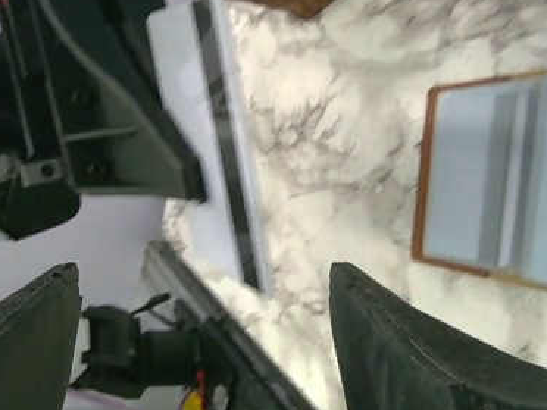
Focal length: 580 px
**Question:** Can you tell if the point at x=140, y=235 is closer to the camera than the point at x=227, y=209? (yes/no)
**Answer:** No

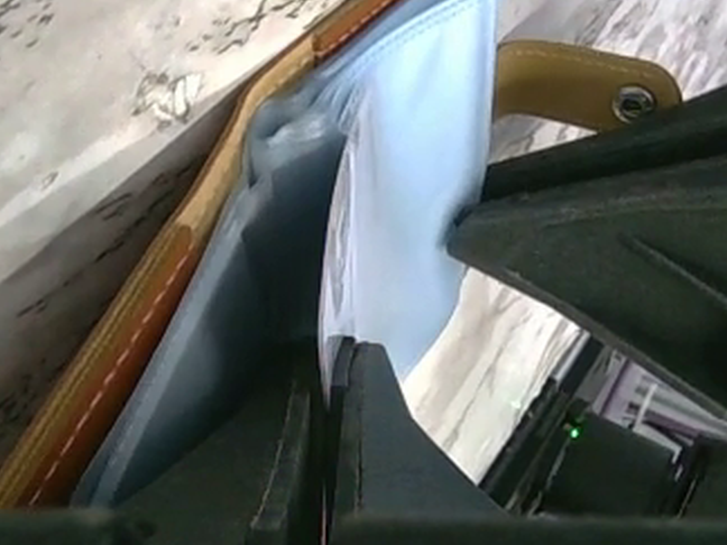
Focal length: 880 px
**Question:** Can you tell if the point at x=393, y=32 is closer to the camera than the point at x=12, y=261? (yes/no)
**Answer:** No

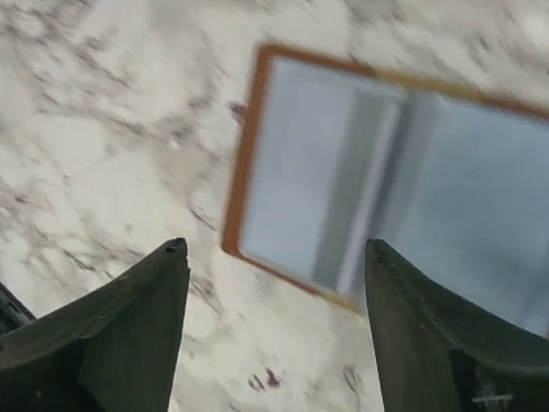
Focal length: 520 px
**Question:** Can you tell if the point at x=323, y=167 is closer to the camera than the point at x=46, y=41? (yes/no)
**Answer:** Yes

